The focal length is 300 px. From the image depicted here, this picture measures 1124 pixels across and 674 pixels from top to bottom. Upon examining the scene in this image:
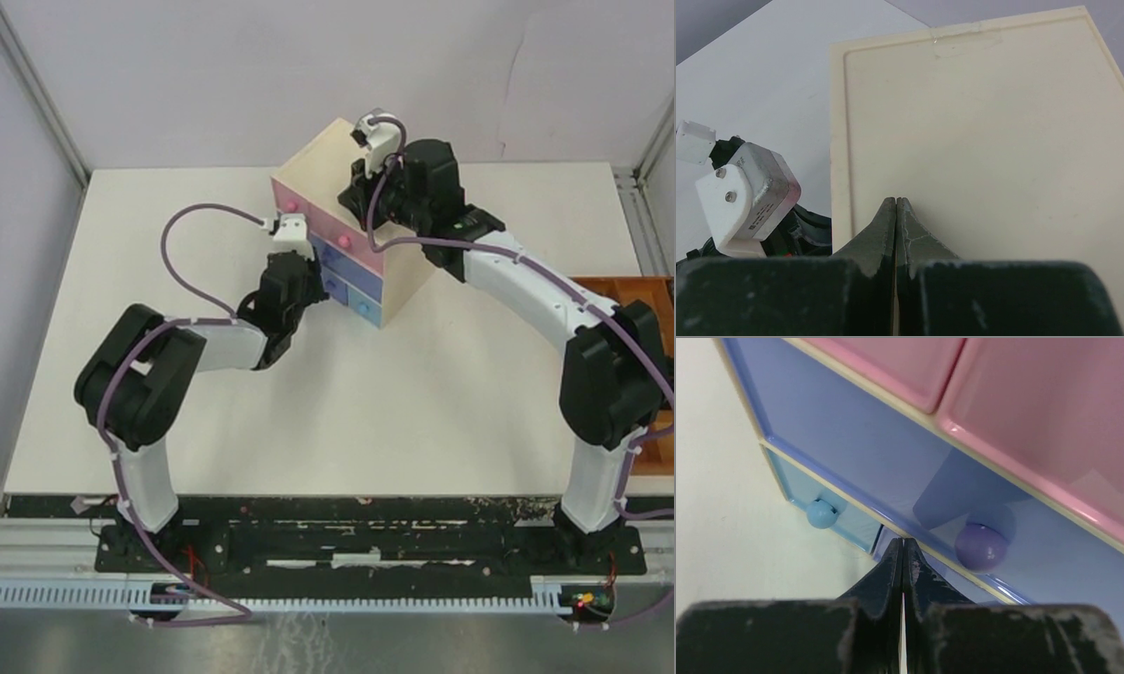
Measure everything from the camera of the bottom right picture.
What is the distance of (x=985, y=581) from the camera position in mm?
144

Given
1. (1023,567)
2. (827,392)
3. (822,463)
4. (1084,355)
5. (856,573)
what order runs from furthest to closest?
(856,573), (822,463), (1023,567), (827,392), (1084,355)

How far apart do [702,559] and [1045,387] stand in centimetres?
22.3

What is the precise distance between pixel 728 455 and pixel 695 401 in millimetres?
57

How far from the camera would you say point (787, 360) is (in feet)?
0.320

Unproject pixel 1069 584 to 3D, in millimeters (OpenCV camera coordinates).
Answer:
(65, 30, 113)

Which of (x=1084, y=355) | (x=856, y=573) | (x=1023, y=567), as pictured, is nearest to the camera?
(x=1084, y=355)

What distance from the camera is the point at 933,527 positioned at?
0.443 ft

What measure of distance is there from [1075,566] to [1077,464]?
46mm

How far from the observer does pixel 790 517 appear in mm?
224

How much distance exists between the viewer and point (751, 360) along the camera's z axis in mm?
108

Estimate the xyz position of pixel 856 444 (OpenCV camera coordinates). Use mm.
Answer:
(-16, -23, 115)

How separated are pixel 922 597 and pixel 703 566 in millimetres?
185

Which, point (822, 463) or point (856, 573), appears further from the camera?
point (856, 573)

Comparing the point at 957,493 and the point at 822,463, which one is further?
the point at 822,463

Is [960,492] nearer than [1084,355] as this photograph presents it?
No

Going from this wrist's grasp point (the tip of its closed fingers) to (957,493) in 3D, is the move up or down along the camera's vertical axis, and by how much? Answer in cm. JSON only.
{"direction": "up", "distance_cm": 2.4}

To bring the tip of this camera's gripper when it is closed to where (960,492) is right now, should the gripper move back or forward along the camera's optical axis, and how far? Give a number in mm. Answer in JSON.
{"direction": "back", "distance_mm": 46}

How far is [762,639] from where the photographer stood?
0.104 feet

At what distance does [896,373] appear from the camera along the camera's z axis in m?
0.077

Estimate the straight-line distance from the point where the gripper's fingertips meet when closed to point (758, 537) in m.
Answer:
0.121

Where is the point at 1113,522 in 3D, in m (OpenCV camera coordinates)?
(0.056, 0.004, 0.077)

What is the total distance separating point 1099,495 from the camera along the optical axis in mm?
75

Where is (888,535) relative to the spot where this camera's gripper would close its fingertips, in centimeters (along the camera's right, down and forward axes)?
(-0.8, -0.3, 1.4)

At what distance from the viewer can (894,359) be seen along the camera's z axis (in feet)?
0.245

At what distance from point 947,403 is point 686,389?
0.261 m

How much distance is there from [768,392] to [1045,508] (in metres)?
0.110
